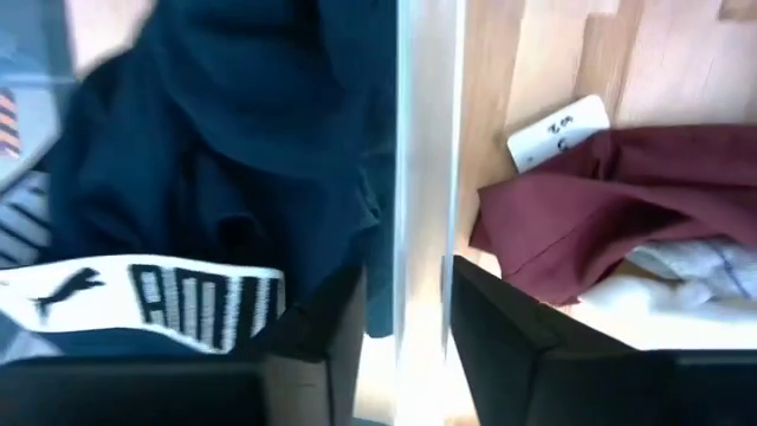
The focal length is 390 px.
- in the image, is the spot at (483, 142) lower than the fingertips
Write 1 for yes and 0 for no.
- 0.
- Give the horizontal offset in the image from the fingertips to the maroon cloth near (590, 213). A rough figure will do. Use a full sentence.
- To be in line with the maroon cloth near (590, 213), the fingertips should slide 9 cm to the right.
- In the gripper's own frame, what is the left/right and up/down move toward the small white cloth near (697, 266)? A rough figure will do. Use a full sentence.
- To line the gripper up with the small white cloth near (697, 266) in its own frame, it should move 14 cm to the right and 3 cm down.
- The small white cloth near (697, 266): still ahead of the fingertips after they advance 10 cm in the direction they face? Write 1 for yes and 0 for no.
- 0
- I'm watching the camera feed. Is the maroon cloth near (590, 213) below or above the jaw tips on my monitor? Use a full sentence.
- In the image, the maroon cloth near (590, 213) is above the jaw tips.
